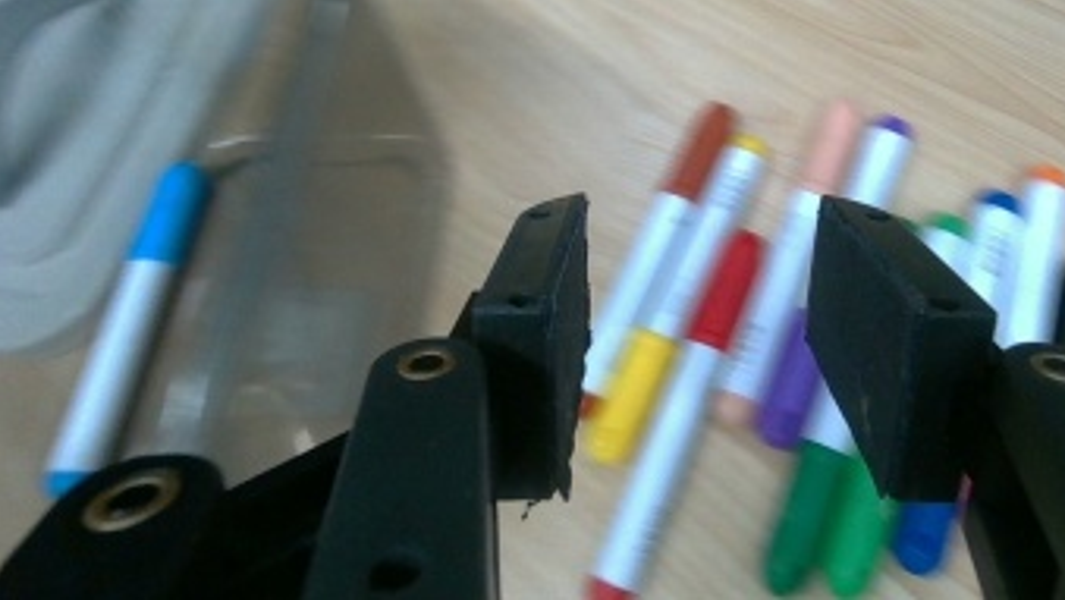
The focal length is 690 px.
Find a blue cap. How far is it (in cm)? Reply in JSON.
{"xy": [171, 227], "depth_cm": 28.5}
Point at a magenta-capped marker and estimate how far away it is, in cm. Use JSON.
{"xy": [780, 419], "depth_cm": 22.6}
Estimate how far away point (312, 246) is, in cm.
28.9
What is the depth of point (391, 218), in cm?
29.1
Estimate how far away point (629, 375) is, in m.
0.237
